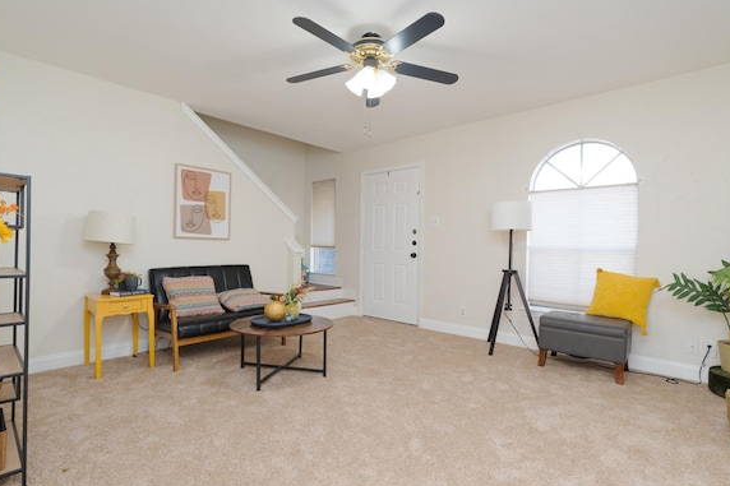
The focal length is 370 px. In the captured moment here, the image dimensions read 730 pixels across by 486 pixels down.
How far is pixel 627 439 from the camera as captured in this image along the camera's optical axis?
7.31ft

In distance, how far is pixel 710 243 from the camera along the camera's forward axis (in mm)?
3231

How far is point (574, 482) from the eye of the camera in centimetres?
181

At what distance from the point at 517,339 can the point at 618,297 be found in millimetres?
1151

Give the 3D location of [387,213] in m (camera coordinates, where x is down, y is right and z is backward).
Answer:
(-0.43, 0.32, -5.54)

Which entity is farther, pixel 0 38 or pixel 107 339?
pixel 107 339

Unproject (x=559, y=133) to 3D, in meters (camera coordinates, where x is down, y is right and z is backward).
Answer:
(-1.15, 2.03, -4.01)

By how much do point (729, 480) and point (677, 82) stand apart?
10.2ft

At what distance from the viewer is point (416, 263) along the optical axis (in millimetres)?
5185

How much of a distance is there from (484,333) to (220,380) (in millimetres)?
3006

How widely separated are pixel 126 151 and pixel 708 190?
5274mm

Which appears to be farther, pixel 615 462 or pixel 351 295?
pixel 351 295

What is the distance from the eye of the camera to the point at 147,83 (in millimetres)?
3527

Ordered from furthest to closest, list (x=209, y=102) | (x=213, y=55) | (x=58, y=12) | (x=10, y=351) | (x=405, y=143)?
(x=405, y=143)
(x=209, y=102)
(x=213, y=55)
(x=58, y=12)
(x=10, y=351)

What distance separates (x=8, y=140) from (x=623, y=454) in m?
4.83

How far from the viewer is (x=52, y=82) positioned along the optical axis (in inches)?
126

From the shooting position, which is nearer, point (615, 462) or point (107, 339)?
point (615, 462)

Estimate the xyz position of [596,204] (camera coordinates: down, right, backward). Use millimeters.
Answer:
(-383, 2319, -3844)

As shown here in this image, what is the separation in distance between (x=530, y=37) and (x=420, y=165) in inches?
98.0

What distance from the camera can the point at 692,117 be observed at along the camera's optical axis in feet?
10.9

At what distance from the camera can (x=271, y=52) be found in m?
2.94

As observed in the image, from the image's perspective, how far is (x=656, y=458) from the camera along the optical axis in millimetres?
2035

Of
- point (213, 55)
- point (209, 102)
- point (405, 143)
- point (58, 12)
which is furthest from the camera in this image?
point (405, 143)
